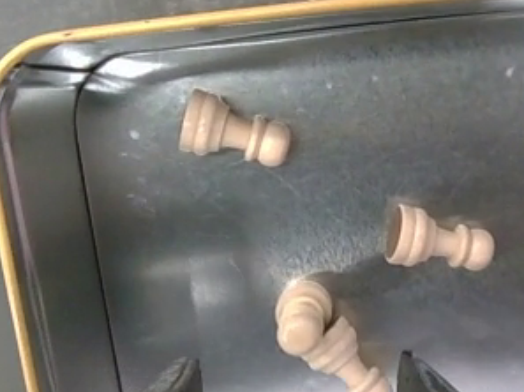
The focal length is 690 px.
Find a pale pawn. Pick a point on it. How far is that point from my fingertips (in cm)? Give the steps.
Where the fingertips would meet: pixel (300, 378), depth ≈ 14.9 cm
Pale pawn: pixel (214, 128), depth ≈ 17.6 cm
Ahead = object depth − fingertip depth = 17.6 − 14.9 = 2.7 cm
Right of the fingertips ≈ -2.3 cm
Down from the fingertips ≈ -6.0 cm
Total distance = √(ahead² + right² + down²) = √(2.7² + (-2.3)² + (-6.0)²) = 7.0 cm
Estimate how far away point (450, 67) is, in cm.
18.3
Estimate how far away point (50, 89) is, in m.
0.170
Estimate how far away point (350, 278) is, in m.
0.199
